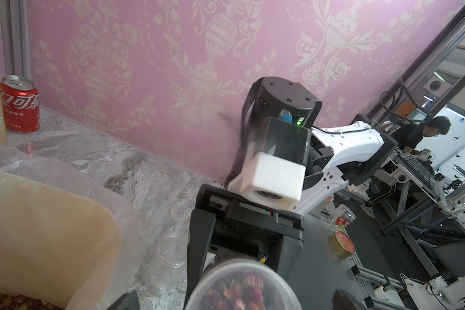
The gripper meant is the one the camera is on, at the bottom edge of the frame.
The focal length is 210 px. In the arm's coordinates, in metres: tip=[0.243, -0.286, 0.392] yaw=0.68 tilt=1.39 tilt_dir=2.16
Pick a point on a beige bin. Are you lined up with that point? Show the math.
Beige bin: pixel (16, 240)
Going straight down, the gripper lands at: (227, 308)
Gap right in the image ~ -0.163 m
Gap up in the image ~ 0.093 m
Image right, in the arm's axes = (cos(yaw), sin(yaw)) = (cos(0.68), sin(0.68)) = (0.778, 0.629)
Image up, in the arm's axes = (-sin(yaw), cos(yaw)) = (-0.629, 0.778)
Move = gap right * image right + gap up * image up = -0.163 * (0.778, 0.629) + 0.093 * (-0.629, 0.778) = (-0.185, -0.030) m
New position = tip + move = (0.243, -0.286) + (-0.185, -0.030) = (0.058, -0.316) m
Length of the move = sqrt((-0.185)**2 + (-0.030)**2) = 0.187 m
Lined up (within 0.02 m)? 0.187 >= 0.02, so no
